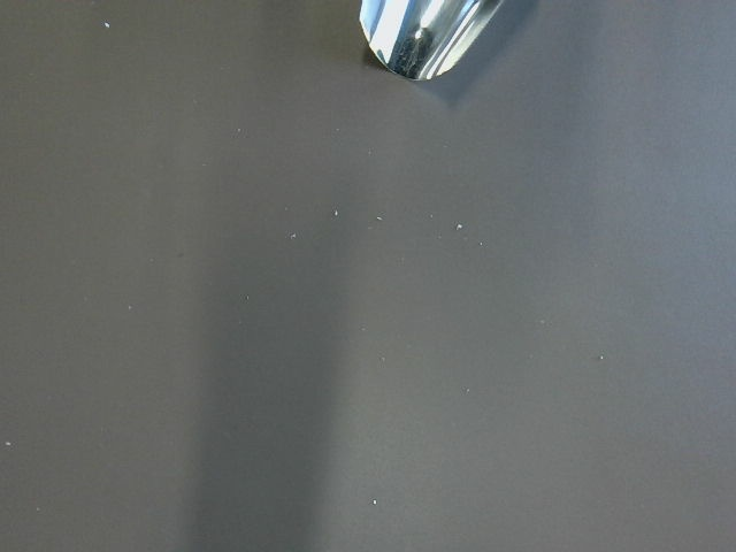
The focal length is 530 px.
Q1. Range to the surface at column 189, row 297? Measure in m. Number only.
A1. 0.36

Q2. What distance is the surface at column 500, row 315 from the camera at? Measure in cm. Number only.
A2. 34

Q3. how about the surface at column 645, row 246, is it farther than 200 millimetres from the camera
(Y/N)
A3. Y.

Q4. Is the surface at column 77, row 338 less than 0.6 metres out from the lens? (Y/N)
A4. Y.

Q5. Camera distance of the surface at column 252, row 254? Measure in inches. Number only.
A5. 14

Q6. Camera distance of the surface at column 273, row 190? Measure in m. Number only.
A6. 0.36

